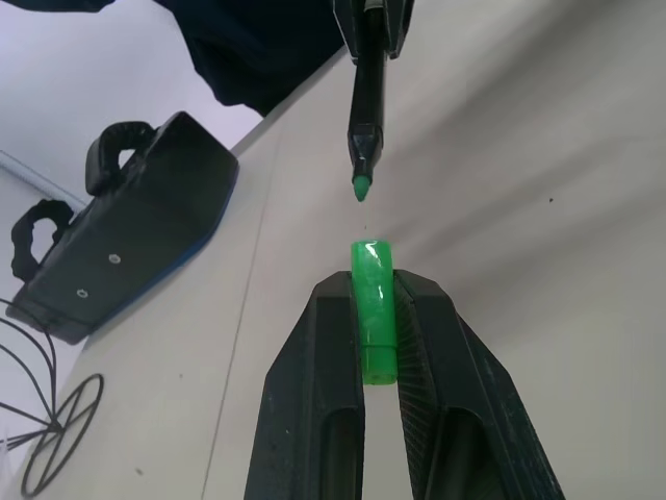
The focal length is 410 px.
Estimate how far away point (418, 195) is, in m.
0.249
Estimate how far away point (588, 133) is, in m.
0.185
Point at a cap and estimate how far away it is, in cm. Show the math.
Location: (373, 306)
Opposite edges: (370, 240), (379, 385)
Span in the image = √((379 - 370)² + (385 - 240)²) = 145 px
Real span ≈ 3.3 cm
Distance = focal length · real span / span in the image = 410 · 3.3 / 145 = 9.3 cm
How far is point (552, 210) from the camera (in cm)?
17.5
